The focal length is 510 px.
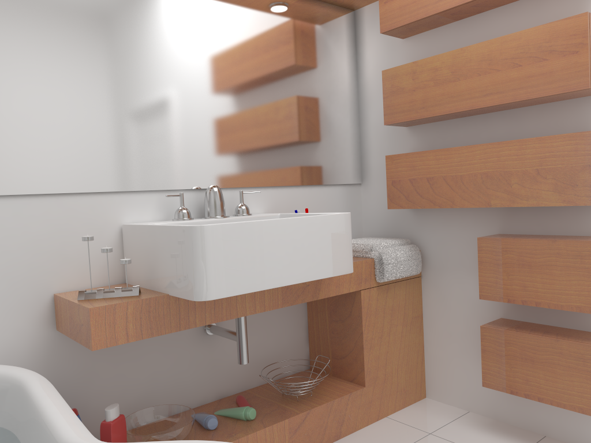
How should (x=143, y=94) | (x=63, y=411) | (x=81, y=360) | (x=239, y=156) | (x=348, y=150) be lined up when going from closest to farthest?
(x=63, y=411) → (x=81, y=360) → (x=143, y=94) → (x=239, y=156) → (x=348, y=150)

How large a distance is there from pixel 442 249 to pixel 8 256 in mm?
1724

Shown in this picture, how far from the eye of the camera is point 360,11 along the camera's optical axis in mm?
2592

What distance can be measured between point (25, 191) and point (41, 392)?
0.73m

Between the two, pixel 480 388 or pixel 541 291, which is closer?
pixel 541 291

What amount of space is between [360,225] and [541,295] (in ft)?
3.38

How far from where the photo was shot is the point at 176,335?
1998mm

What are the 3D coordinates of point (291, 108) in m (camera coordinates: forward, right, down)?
(2.36, -0.02, -0.52)

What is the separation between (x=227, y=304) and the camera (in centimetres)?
173

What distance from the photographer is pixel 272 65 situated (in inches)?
90.0

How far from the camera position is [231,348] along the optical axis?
2.16m

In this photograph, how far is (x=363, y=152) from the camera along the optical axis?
264 cm

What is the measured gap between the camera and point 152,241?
165cm

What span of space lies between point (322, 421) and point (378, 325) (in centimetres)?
47

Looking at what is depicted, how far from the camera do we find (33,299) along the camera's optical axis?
5.49 feet

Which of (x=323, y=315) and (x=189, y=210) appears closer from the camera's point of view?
(x=189, y=210)

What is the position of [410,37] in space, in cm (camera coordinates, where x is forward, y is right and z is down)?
(237, 53, -85)

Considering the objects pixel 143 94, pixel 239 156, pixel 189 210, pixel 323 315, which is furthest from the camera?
pixel 323 315

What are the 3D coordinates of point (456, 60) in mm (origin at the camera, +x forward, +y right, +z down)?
(2019, 634, -634)

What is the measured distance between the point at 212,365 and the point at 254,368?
0.70 feet

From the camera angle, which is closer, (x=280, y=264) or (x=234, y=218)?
(x=280, y=264)

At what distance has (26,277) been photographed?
1.66 m

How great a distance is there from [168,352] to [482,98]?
5.08ft
